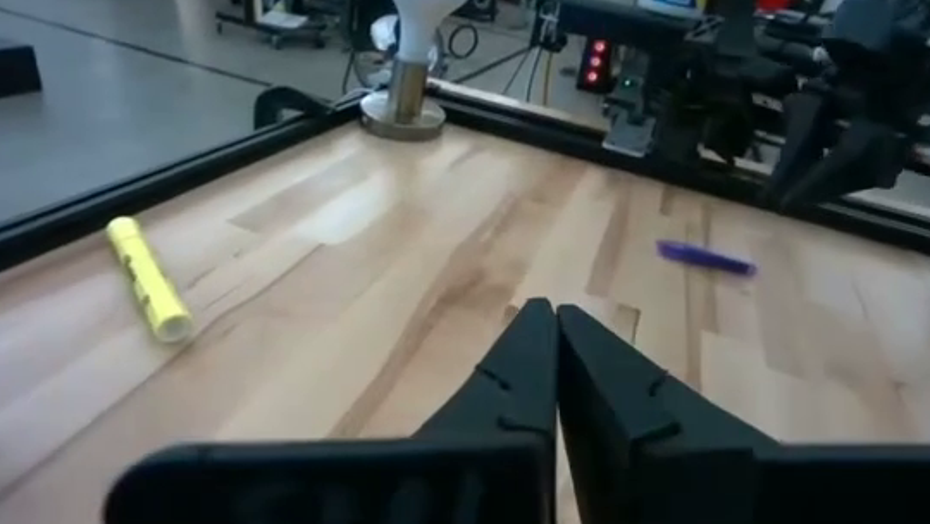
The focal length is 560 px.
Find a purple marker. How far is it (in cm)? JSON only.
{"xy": [706, 259], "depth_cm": 48.7}
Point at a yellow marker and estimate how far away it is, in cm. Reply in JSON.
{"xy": [147, 278], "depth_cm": 31.6}
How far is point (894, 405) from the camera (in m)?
0.359
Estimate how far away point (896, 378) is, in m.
0.386
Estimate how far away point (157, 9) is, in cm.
410.5
